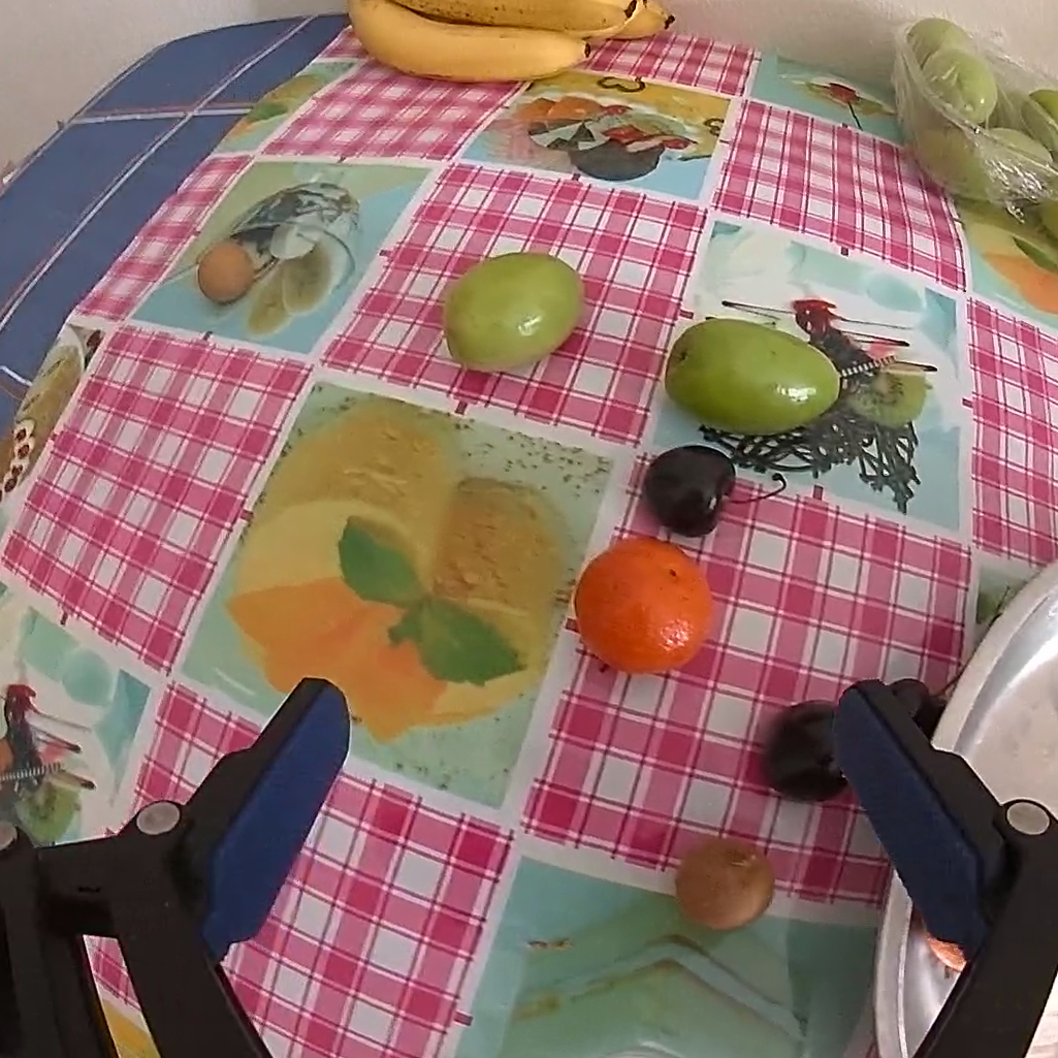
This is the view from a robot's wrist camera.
Operator: Tell me how wide the orange located at (x=639, y=601) is. (in mm)
Robot: It measures about 35 mm.
Operator: How far from the camera would you say the orange located at (x=639, y=601) is (mm)?
Robot: About 157 mm.
